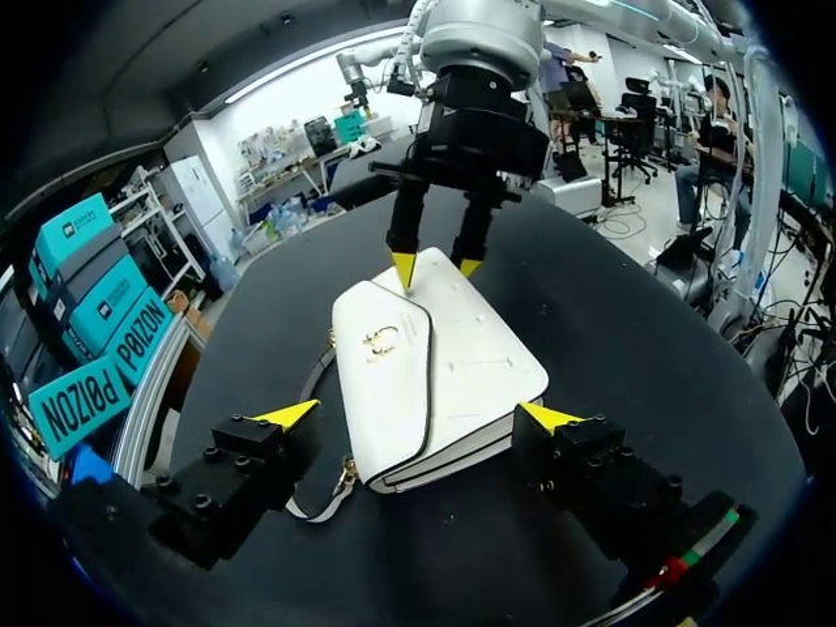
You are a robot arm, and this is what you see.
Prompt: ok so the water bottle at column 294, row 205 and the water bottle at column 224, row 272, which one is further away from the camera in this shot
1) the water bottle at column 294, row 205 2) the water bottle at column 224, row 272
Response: 1)

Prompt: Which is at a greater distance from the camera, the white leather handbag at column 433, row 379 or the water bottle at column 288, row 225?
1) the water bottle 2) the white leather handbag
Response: 1)

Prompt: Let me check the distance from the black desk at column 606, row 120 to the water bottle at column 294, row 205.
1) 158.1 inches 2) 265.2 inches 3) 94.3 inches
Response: 1)

